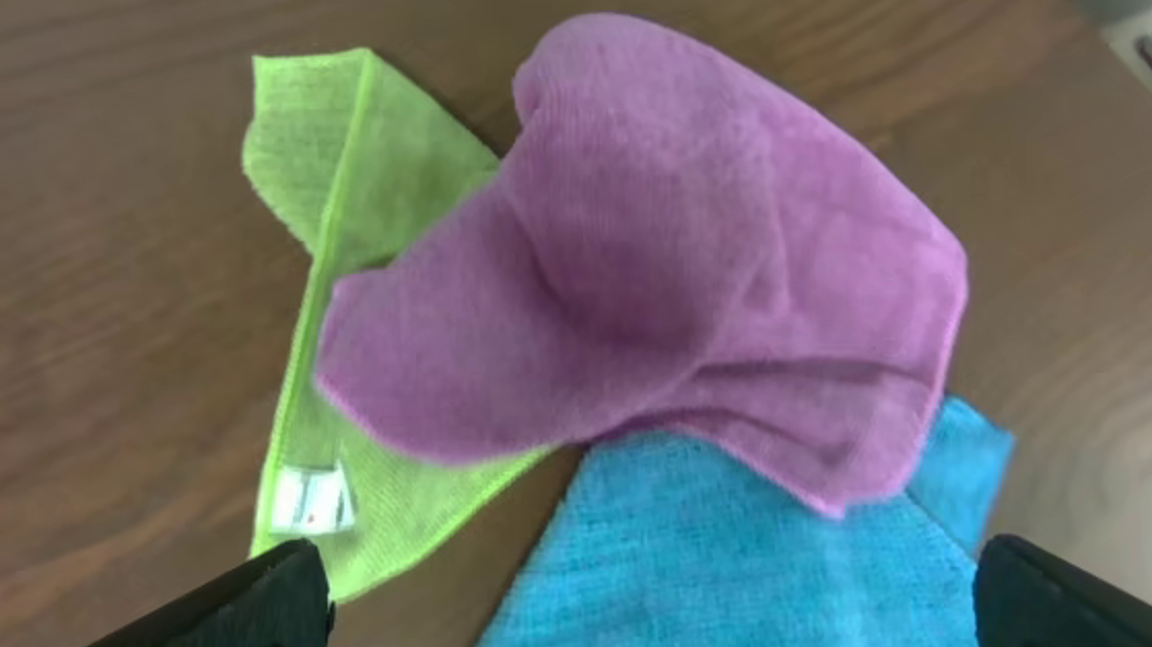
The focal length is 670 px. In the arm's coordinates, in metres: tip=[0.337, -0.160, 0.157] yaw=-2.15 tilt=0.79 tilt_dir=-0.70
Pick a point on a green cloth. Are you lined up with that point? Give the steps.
Green cloth: pixel (365, 161)
Going straight down, the gripper lands at: (591, 592)
Gap right in the image ≈ -0.095 m
Gap up in the image ≈ 0.159 m
Image right, in the arm's axes = (cos(yaw), sin(yaw)) = (cos(-2.15), sin(-2.15)) = (-0.547, -0.837)
Image up, in the arm's axes = (-sin(yaw), cos(yaw)) = (0.837, -0.547)
Move = gap right × image right + gap up × image up = -0.095 × (-0.547, -0.837) + 0.159 × (0.837, -0.547) = (0.185, -0.007) m
New position = tip + move = (0.337, -0.160) + (0.185, -0.007) = (0.522, -0.167) m
Length of the move = √(0.185² + (-0.007)²) = 0.185 m
Lined up (within 0.02 m)? 0.185 ≥ 0.02, so no
